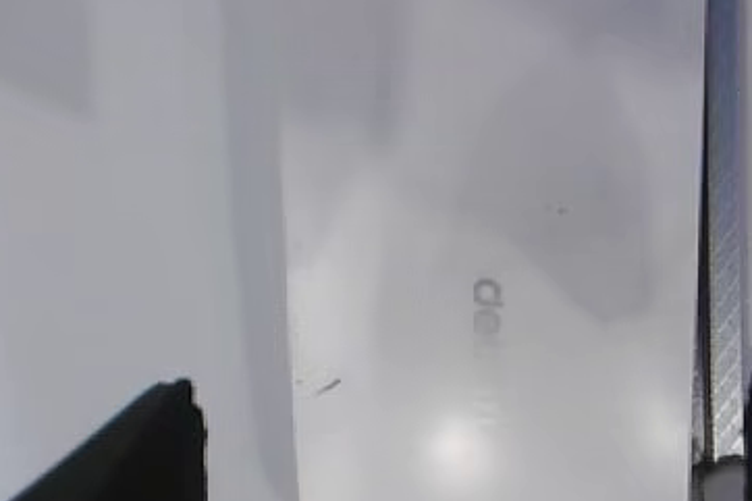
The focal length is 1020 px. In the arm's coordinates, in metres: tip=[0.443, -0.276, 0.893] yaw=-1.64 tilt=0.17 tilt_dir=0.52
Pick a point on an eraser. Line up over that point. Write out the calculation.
Eraser: at (489, 289)
Going straight down, the gripper lands at: (489, 309)
Gap right in the image ≈ 0.000 m
Gap up in the image ≈ 0.004 m
Image right, in the arm's axes = (cos(yaw), sin(yaw)) = (cos(-1.64), sin(-1.64)) = (-0.069, -0.998)
Image up, in the arm's axes = (-sin(yaw), cos(yaw)) = (0.998, -0.069)
Move = gap right × image right + gap up × image up = 0.000 × (-0.069, -0.998) + 0.004 × (0.998, -0.069) = (0.004, 0.000) m
Goal = tip + move = (0.443, -0.276) + (0.004, 0.000) = (0.447, -0.276) m
Length of the move = √(0.004² + 0.000²) = 0.004 m
Already lined up (within 0.02 m)? 0.004 < 0.02, so yes
